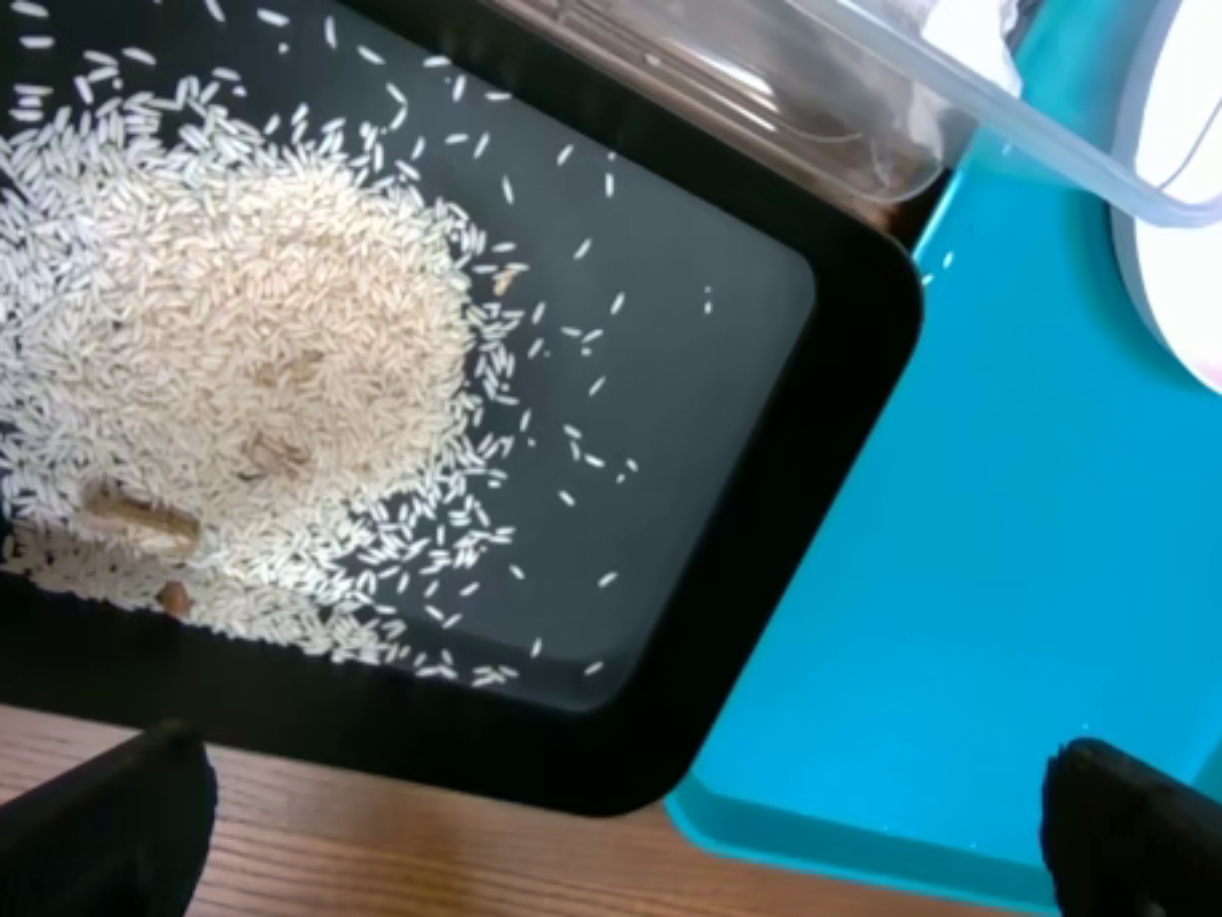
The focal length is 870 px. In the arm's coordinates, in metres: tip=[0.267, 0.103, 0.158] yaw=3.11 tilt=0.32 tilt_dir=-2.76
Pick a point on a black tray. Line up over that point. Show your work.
Black tray: at (746, 390)
Going straight down, the gripper lands at: (457, 398)
Error right in the picture ≈ 0.088 m
Error up in the picture ≈ -0.003 m
Picture right, in the arm's axes = (cos(yaw), sin(yaw)) = (cos(3.11), sin(3.11)) = (-1.000, 0.032)
Picture up, in the arm's axes = (-sin(yaw), cos(yaw)) = (-0.032, -1.000)
Move = error right × picture right + error up × picture up = 0.088 × (-1.000, 0.032) + (-0.003) × (-0.032, -1.000) = (-0.088, 0.006) m
Goal = tip + move = (0.267, 0.103) + (-0.088, 0.006) = (0.179, 0.109) m
Distance to move = √((-0.088)² + 0.006²) = 0.088 m
Lined up before the move (within 0.02 m)? 0.088 ≥ 0.02, so no
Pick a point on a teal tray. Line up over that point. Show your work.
Teal tray: at (1108, 551)
Going straight down, the gripper lands at: (457, 398)
Error right in the picture ≈ 0.250 m
Error up in the picture ≈ -0.078 m
Picture right, in the arm's axes = (cos(yaw), sin(yaw)) = (cos(3.11), sin(3.11)) = (-1.000, 0.032)
Picture up, in the arm's axes = (-sin(yaw), cos(yaw)) = (-0.032, -1.000)
Move = error right × picture right + error up × picture up = 0.250 × (-1.000, 0.032) + (-0.078) × (-0.032, -1.000) = (-0.248, 0.086) m
Goal = tip + move = (0.267, 0.103) + (-0.248, 0.086) = (0.019, 0.189) m
Distance to move = √((-0.248)² + 0.086²) = 0.262 m
Lined up before the move (within 0.02 m)? 0.262 ≥ 0.02, so no
